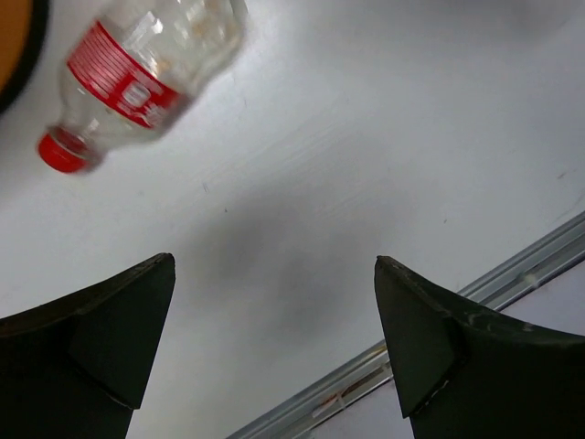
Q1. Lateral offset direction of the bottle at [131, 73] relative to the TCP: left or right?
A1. Left

